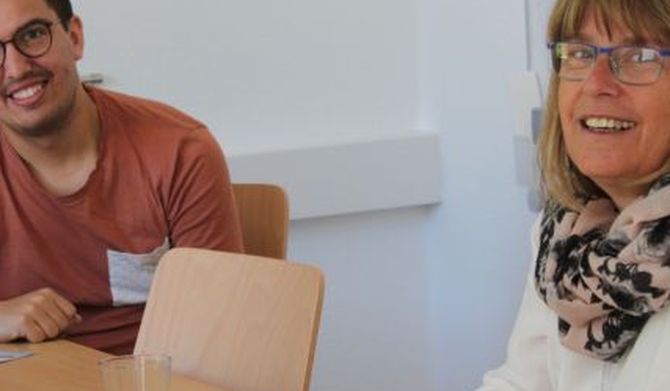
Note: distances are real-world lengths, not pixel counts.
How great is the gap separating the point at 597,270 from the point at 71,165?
149 centimetres

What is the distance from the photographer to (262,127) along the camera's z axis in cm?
480

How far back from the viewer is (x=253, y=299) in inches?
104

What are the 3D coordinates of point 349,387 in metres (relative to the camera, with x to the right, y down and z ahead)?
(0.04, 0.56, 4.94)

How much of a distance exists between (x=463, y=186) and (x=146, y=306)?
2090 mm

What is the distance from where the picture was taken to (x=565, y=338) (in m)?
2.05

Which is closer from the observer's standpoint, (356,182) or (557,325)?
(557,325)

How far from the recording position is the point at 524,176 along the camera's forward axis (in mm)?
4479

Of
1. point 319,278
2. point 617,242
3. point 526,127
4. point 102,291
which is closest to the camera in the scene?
point 617,242

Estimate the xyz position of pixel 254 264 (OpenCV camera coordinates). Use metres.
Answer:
(-0.13, 0.11, 2.65)

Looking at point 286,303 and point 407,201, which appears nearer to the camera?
point 286,303

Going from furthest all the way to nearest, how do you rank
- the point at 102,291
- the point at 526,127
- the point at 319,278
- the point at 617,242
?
the point at 526,127 → the point at 102,291 → the point at 319,278 → the point at 617,242

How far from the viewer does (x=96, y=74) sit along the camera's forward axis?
4.56 metres

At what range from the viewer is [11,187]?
3.21m

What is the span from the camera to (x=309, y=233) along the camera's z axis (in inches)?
190

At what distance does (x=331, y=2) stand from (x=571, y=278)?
9.75 feet

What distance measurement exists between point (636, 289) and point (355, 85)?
3069mm

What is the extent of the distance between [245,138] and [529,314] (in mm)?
2646

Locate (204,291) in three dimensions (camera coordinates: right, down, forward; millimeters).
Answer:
(-211, 155, 2736)

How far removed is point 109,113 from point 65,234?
0.86 feet

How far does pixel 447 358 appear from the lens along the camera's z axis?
197 inches

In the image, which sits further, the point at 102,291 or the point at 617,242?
the point at 102,291

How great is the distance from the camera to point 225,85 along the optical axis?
4.74 m
